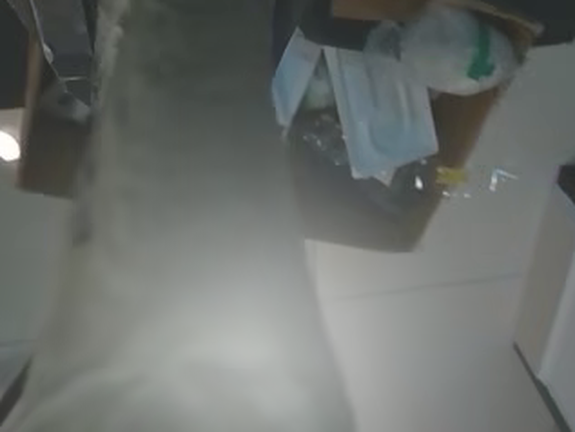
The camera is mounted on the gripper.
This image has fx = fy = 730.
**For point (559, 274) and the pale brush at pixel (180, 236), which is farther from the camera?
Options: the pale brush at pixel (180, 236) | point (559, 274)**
point (559, 274)

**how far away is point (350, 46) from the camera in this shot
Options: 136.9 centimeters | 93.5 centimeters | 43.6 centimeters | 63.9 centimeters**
63.9 centimeters

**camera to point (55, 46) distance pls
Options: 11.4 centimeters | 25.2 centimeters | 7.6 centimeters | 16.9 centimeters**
7.6 centimeters

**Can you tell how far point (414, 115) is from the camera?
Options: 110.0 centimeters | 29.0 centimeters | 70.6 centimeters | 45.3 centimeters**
70.6 centimeters

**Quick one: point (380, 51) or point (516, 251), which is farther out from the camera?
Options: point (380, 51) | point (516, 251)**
point (516, 251)

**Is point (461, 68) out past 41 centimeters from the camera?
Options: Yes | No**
Yes

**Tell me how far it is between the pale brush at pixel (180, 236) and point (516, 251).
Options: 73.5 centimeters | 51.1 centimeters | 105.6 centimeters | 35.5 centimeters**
105.6 centimeters

